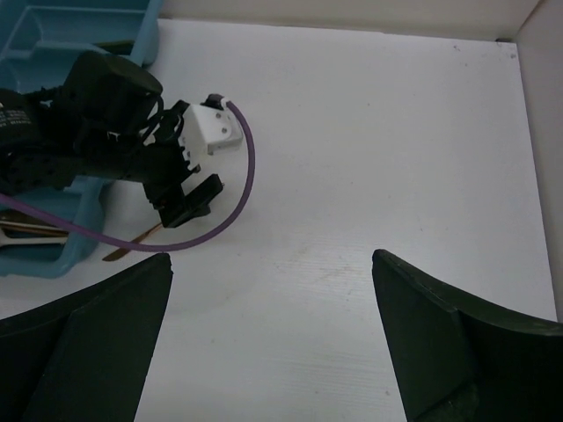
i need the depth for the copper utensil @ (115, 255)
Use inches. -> 20 in
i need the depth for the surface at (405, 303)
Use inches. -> 4 in
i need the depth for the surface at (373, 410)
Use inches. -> 17 in
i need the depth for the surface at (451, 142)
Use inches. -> 22 in
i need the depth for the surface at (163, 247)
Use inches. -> 19 in
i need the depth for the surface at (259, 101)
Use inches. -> 24 in
